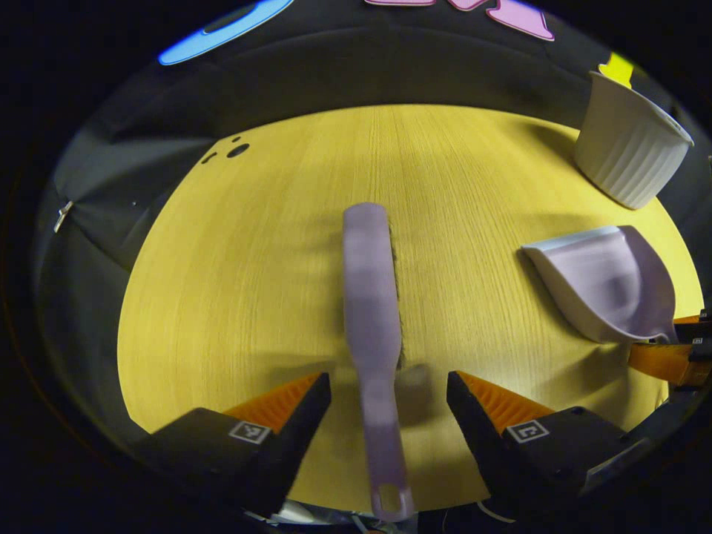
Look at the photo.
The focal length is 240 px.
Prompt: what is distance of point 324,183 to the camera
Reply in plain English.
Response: Seen from the camera, point 324,183 lies at a depth of 28.6 centimeters.

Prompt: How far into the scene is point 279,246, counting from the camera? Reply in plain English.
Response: In this image, the depth of point 279,246 is roughly 24.5 centimeters.

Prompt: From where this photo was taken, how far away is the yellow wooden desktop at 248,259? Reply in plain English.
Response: The yellow wooden desktop at 248,259 lies at roughly 24.4 centimeters from the camera.

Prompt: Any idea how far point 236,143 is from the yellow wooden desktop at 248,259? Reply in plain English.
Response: The 3D distance between point 236,143 and the yellow wooden desktop at 248,259 comes to 40.7 centimeters.

